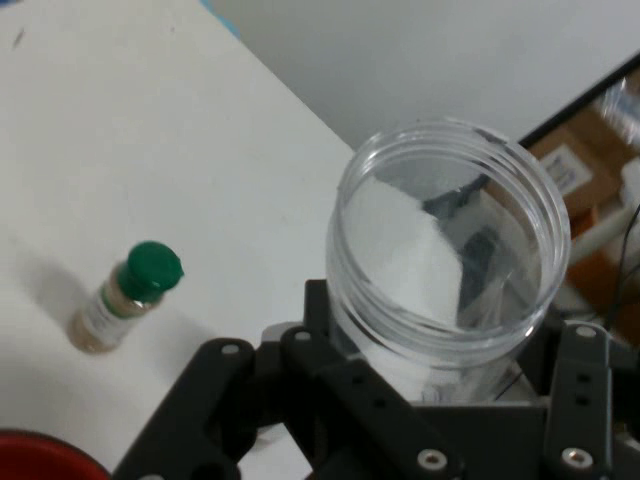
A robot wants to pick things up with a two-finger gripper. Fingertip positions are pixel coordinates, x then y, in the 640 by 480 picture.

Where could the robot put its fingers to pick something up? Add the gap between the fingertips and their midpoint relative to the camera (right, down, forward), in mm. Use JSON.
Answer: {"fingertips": [[101, 256], [170, 315]], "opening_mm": 59, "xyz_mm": [-122, 31, 403]}

